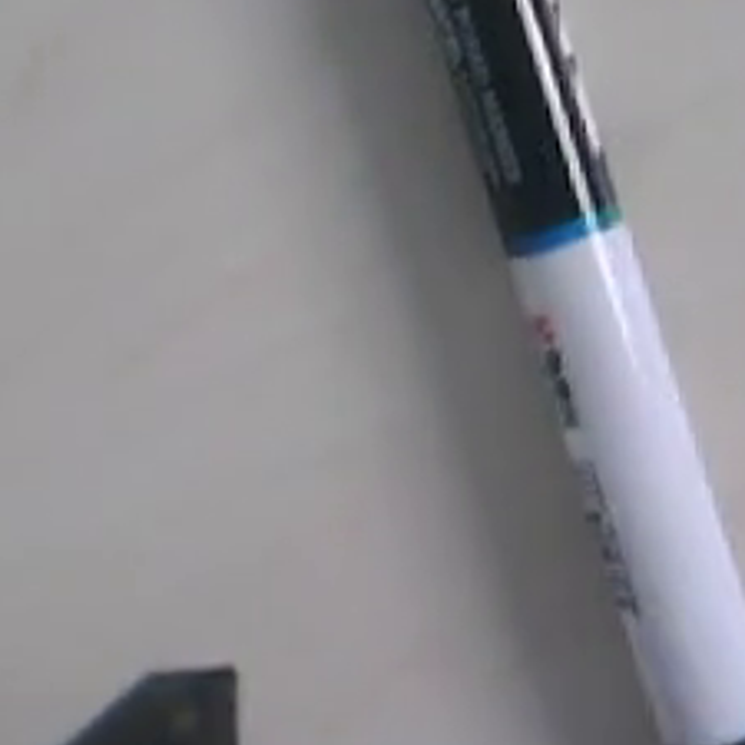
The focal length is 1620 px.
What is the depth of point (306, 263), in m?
0.205
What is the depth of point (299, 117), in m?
0.202
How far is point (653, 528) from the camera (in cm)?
19.8
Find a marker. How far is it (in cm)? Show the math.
Pixel: (680, 534)
Edge pixels: (497, 221), (610, 185)
Apparent size = sqrt((610 - 497)^2 + (221 - 185)^2) = 119 px
Actual size ≈ 1.4 cm
Depth = focal length * actual size / apparent size = 1620 * 1.4 / 119 = 19.1 cm
